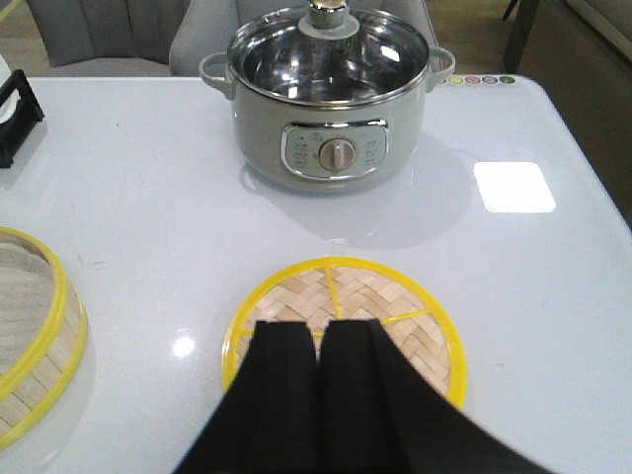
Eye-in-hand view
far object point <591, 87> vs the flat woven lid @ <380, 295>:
point <591, 87>
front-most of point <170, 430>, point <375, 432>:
point <375, 432>
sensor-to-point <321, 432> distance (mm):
81
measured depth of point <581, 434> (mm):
417
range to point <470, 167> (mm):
661
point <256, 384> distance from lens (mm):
91
